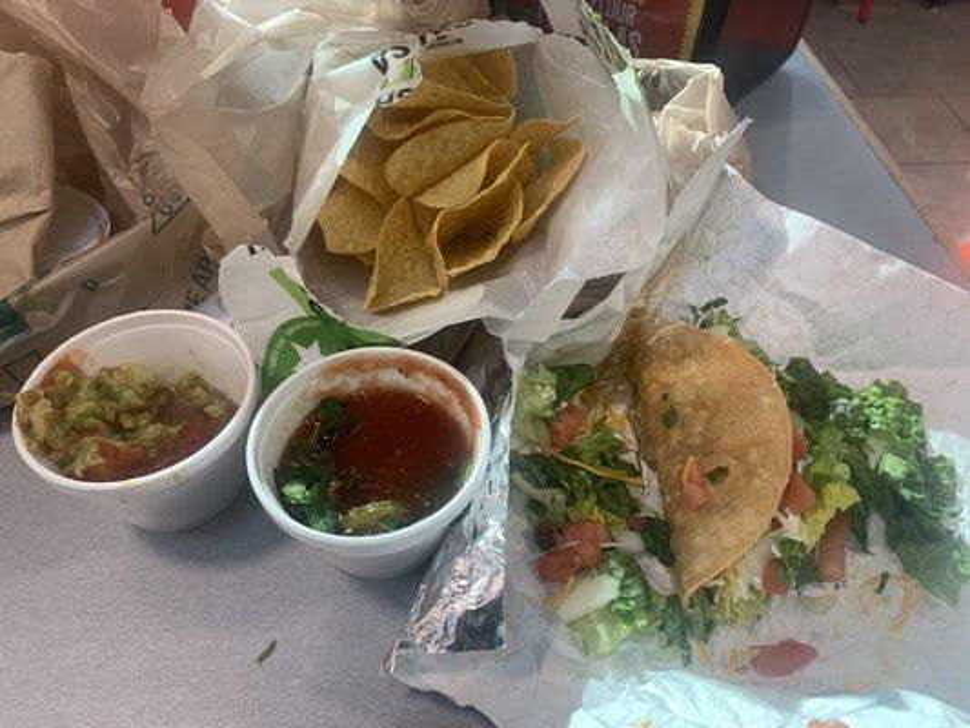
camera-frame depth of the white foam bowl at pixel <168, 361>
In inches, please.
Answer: 20.7
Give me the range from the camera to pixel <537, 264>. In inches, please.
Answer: 21.0
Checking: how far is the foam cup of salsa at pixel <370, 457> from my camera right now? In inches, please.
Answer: 19.4
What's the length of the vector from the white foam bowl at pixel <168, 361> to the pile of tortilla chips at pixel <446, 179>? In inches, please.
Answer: 5.5
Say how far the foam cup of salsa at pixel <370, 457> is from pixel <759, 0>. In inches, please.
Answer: 12.1
